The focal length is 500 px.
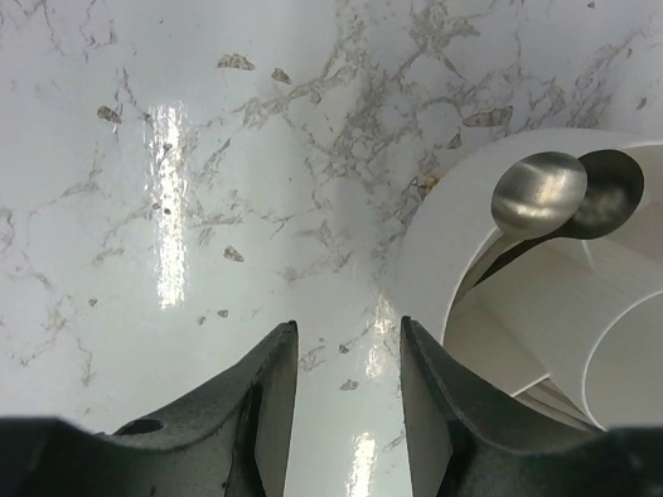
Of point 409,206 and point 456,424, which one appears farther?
point 409,206

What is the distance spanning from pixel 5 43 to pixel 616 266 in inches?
10.31

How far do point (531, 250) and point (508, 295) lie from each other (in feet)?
0.071

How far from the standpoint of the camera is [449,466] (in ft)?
0.249

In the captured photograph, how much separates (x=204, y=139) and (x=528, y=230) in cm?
15.3

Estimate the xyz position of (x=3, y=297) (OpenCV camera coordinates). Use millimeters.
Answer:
(-163, 24, 250)

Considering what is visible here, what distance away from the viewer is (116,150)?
0.235 m

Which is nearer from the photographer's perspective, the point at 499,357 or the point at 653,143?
the point at 653,143

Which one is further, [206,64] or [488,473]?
[206,64]

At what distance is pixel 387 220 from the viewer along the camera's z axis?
0.860 feet

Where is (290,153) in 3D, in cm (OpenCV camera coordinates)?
(-2.0, -4.6, 24.6)

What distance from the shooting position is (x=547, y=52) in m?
0.245

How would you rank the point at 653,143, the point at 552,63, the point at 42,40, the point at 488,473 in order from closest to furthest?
the point at 488,473
the point at 653,143
the point at 42,40
the point at 552,63

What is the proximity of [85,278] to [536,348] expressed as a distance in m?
0.215

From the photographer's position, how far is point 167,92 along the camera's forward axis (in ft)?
0.756

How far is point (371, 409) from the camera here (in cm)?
29.8

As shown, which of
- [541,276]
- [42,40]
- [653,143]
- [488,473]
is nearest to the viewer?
[488,473]

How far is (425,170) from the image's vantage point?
0.256 metres

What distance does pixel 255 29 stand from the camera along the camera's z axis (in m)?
0.227

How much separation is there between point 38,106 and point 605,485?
255mm

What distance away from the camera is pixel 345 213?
258 millimetres

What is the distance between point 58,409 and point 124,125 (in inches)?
6.28

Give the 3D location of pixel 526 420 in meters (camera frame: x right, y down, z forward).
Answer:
(0.031, 0.028, 0.076)
